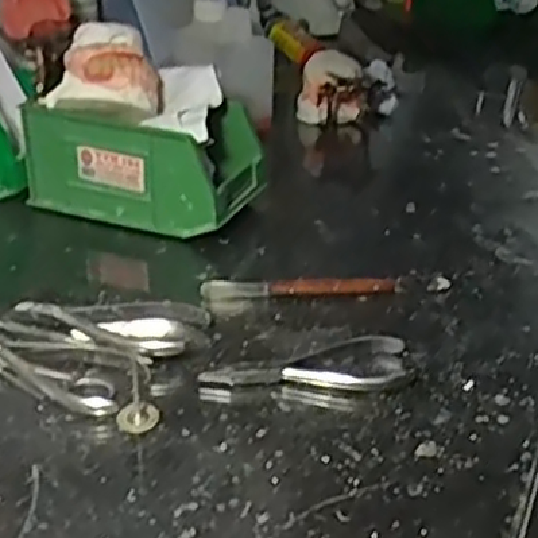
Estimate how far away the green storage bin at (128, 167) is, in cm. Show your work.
Opposite edges: (26, 172), (265, 167)
Physical size parallel to the image plane ≈ 19.6 cm
Size in the image = √((265 − 26)² + (172 − 167)²) = 239 px
Focal length ≈ 860 px
Distance from the camera = focal length × physical size / size in the image = 860 × 19.6 / 239 = 70.5 cm
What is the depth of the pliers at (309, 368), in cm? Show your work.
Opposite edges: (201, 385), (410, 356)
Physical size parallel to the image plane ≈ 12.7 cm
Size in the image = √((410 − 201)² + (385 − 356)²) = 211 px
Distance from the camera = focal length × physical size / size in the image = 860 × 12.7 / 211 = 51.8 cm
